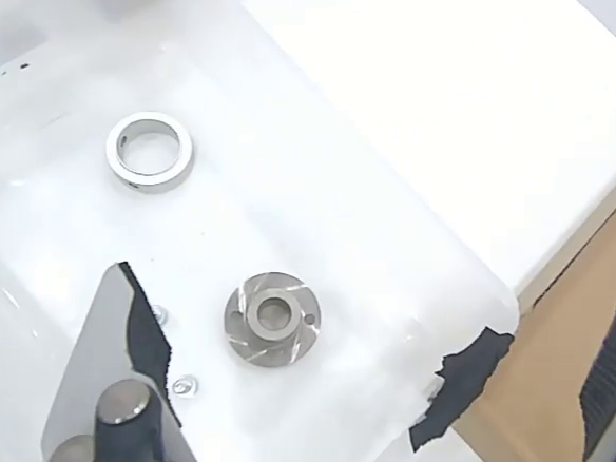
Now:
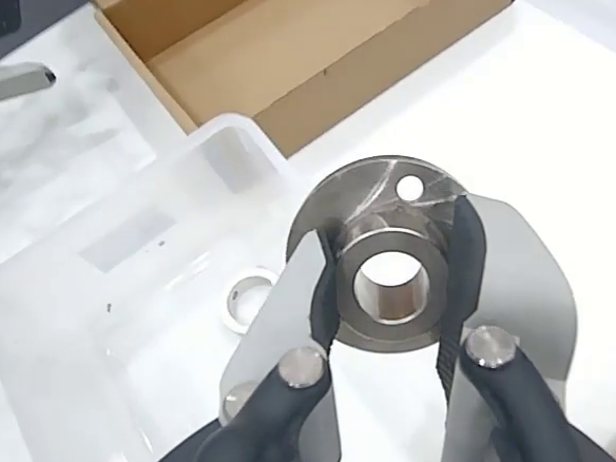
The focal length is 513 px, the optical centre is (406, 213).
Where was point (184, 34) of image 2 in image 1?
out of view
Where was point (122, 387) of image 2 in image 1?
out of view
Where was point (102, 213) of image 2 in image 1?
out of view
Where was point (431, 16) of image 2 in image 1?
out of view
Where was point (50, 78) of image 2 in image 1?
out of view
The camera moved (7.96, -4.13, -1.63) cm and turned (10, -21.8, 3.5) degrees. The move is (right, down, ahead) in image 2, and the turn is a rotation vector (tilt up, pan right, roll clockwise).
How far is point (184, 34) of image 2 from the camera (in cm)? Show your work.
Same point in image 1: out of view, so can't triangulate
Depth by eye ≈ 52.0 cm
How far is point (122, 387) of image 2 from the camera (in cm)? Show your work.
Same point in image 1: out of view, so can't triangulate
Depth by eye ≈ 35.5 cm
